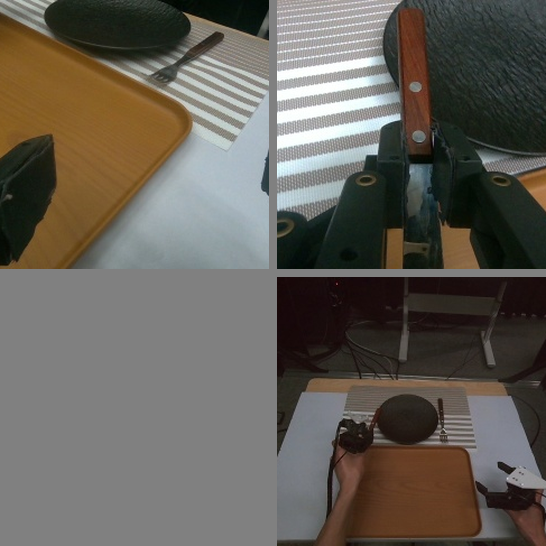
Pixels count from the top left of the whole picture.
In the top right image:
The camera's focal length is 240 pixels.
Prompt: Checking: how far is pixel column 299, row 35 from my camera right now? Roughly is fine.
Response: 0.23m.

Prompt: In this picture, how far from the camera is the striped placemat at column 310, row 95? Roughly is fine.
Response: 0.20m.

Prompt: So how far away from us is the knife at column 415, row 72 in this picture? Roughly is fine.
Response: 0.11m.

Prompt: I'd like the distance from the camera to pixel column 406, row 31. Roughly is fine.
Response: 0.12m.

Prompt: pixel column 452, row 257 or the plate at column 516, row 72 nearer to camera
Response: Pixel column 452, row 257.

